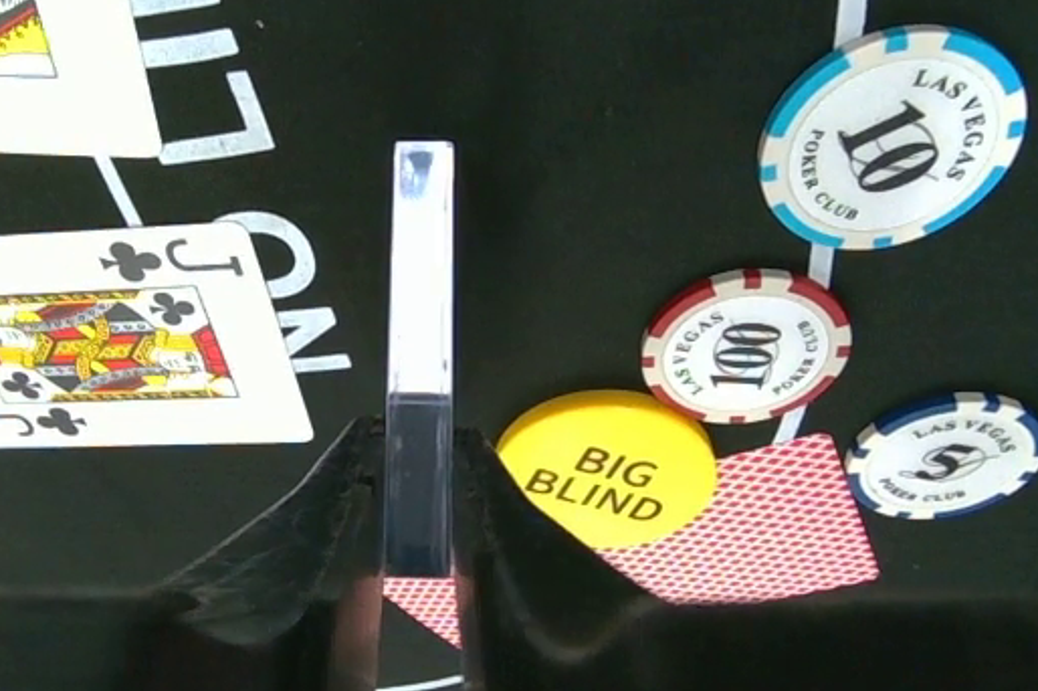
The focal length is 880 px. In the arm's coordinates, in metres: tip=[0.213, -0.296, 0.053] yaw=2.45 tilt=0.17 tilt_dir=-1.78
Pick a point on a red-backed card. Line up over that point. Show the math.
Red-backed card: pixel (776, 544)
Where the gripper would land: (416, 439)
Offset right in the picture ≈ 0.086 m
Offset up in the picture ≈ -0.071 m
Picture right, in the arm's axes = (cos(yaw), sin(yaw)) = (cos(2.45), sin(2.45)) = (-0.770, 0.638)
Picture up, in the arm's axes = (-sin(yaw), cos(yaw)) = (-0.638, -0.770)
Move = offset right × picture right + offset up × picture up = 0.086 × (-0.770, 0.638) + (-0.071) × (-0.638, -0.770) = (-0.021, 0.110) m
Target = tip + move = (0.213, -0.296) + (-0.021, 0.110) = (0.192, -0.186) m
Distance to move = √((-0.021)² + 0.110²) = 0.112 m
Lined up already (within 0.02 m)? 0.112 ≥ 0.02, so no
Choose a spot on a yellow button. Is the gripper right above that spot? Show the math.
Yellow button: pixel (604, 453)
Where the gripper would land: (416, 439)
Offset right in the picture ≈ 0.039 m
Offset up in the picture ≈ -0.036 m
Picture right, in the arm's axes = (cos(yaw), sin(yaw)) = (cos(2.45), sin(2.45)) = (-0.770, 0.638)
Picture up, in the arm's axes = (-sin(yaw), cos(yaw)) = (-0.638, -0.770)
Move = offset right × picture right + offset up × picture up = 0.039 × (-0.770, 0.638) + (-0.036) × (-0.638, -0.770) = (-0.007, 0.053) m
Target = tip + move = (0.213, -0.296) + (-0.007, 0.053) = (0.206, -0.243) m
Distance to move = √((-0.007)² + 0.053²) = 0.053 m
Lined up (within 0.02 m)? 0.053 ≥ 0.02, so no
